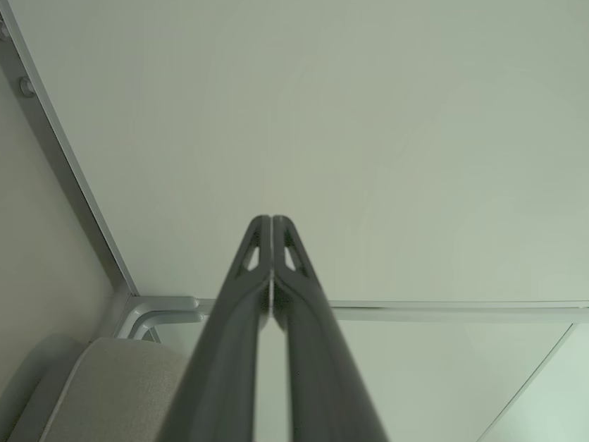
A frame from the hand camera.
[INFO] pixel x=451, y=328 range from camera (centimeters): 94.9
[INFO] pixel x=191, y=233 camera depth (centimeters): 75.3
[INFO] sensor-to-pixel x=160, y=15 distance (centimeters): 46.8
